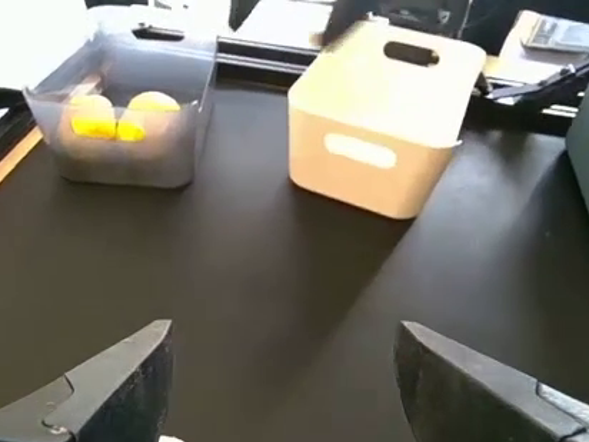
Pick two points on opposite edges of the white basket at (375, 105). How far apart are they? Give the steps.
Physical span ≈ 13.4 cm
Edge pixels: (293, 85), (458, 140)
Apparent span = √((458 − 293)² + (140 − 85)²) = 174 px
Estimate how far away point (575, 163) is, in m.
0.431
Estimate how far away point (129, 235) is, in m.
0.367
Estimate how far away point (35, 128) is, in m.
0.451
